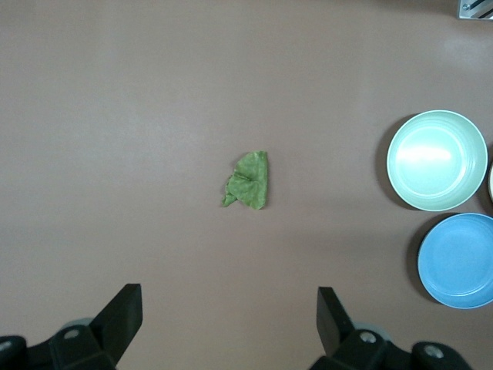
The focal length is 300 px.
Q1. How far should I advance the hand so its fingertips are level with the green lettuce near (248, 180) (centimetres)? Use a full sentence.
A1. Measured along the approach axis, the fingertips are short of the green lettuce near (248, 180) by 42.7 cm.

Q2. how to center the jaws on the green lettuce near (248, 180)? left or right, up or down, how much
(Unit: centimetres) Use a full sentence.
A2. The horizontal and vertical correction to target the green lettuce near (248, 180) is 0.8 cm right and 4.0 cm up.

